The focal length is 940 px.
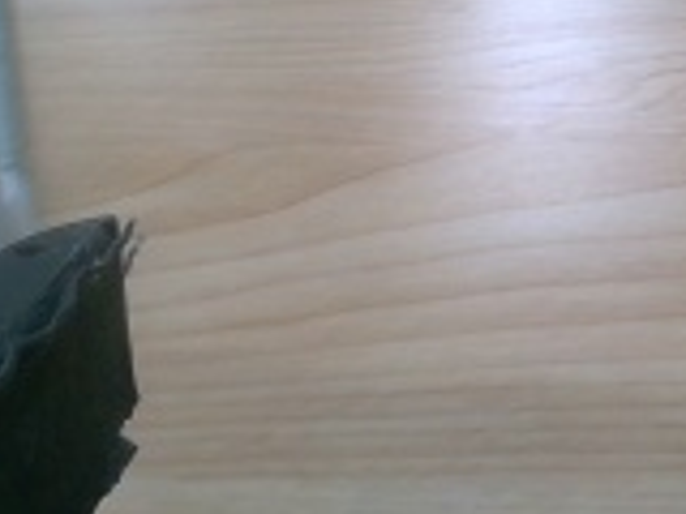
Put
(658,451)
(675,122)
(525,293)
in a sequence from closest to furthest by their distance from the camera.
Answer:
1. (658,451)
2. (525,293)
3. (675,122)

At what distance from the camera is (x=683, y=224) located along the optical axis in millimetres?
182

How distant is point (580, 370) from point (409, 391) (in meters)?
0.030

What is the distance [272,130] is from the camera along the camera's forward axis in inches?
8.49

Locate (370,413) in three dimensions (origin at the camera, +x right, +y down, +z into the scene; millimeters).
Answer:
(5, 26, 157)

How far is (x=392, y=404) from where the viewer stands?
0.517 feet

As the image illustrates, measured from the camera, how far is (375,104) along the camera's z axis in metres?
0.219

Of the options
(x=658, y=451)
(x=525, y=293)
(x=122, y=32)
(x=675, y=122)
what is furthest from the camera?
(x=122, y=32)

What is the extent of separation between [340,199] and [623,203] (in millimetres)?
58

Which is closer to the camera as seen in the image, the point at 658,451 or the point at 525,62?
the point at 658,451

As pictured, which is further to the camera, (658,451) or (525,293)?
(525,293)

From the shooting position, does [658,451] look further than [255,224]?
No

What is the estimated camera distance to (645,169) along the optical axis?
195 mm

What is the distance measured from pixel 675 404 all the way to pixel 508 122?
8.2 centimetres

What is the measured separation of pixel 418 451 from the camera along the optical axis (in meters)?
0.151

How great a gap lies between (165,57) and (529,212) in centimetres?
10.9

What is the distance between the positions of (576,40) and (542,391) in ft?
0.366

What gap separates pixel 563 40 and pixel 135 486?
15.1cm

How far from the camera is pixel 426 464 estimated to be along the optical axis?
0.149m

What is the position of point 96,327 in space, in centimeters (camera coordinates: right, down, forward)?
(-2.3, 0.7, 8.9)

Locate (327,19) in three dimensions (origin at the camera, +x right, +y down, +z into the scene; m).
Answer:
(-0.004, -0.064, 0.250)

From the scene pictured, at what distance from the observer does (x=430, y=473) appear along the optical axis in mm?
147

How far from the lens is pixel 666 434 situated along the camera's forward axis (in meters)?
0.148
